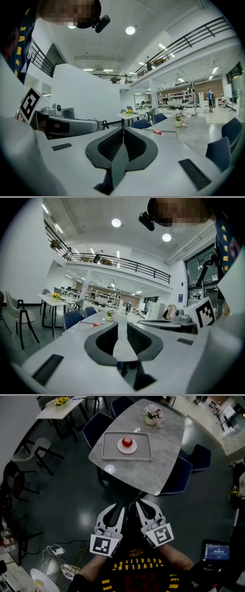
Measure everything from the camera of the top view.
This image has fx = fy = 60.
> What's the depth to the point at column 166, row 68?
approx. 2.21 m
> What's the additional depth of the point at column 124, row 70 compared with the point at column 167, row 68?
approx. 3.97 m
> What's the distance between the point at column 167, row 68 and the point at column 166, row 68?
approx. 0.09 m
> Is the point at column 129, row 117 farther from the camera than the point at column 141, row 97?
no
